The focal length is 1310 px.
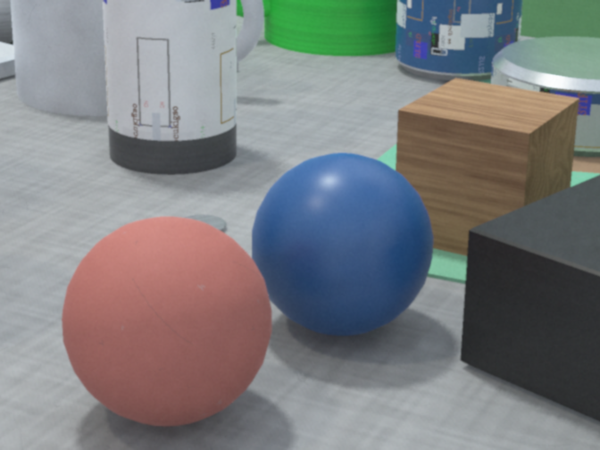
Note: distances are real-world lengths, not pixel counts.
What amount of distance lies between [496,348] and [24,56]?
0.332m

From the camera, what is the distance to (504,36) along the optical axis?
679mm

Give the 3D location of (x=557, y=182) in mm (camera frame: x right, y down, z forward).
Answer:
(94, -16, 481)

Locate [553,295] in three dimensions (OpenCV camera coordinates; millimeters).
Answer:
(70, 19, 363)

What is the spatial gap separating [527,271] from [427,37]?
0.329 meters

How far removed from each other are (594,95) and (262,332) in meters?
0.264

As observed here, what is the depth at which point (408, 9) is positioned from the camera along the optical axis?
2.241 ft

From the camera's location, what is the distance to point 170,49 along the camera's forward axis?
1.738 ft

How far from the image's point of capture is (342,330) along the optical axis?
0.399m

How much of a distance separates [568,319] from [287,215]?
3.43 inches

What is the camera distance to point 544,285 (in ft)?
1.197

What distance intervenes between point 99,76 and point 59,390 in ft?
0.873

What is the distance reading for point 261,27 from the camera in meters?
0.637

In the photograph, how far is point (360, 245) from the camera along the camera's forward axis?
15.04 inches

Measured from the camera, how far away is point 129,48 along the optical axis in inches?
21.02

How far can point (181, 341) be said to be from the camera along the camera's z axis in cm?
33.1

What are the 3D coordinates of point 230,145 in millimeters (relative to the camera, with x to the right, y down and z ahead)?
(-30, -34, 563)

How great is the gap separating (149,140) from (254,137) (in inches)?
2.63
